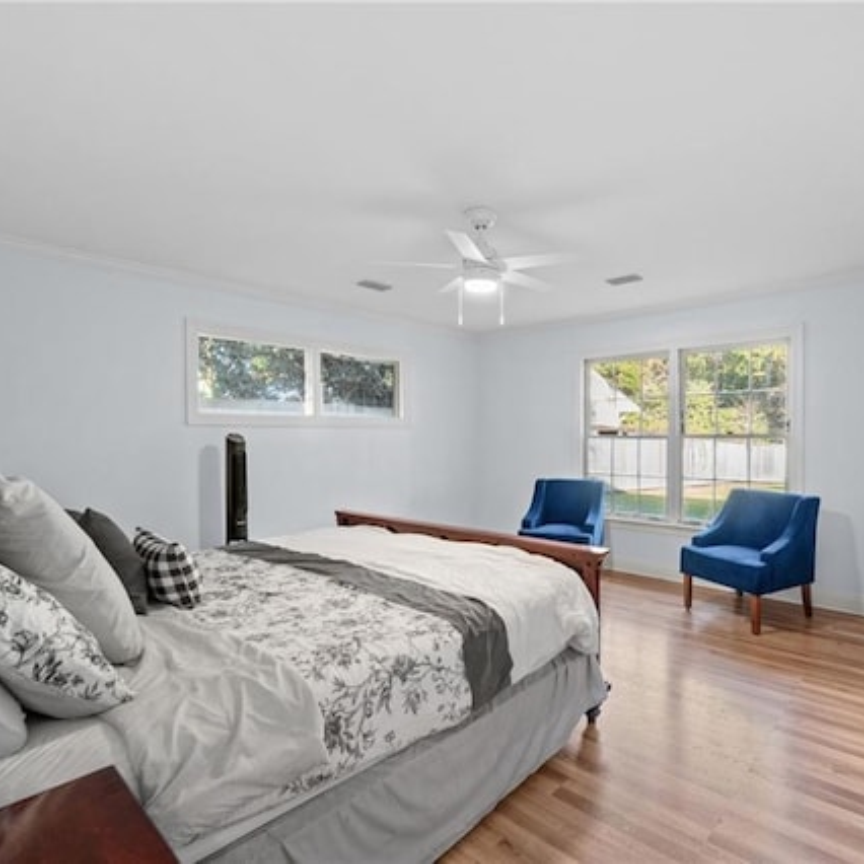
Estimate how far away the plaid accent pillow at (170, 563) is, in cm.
207.6
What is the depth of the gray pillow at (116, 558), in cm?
203.7
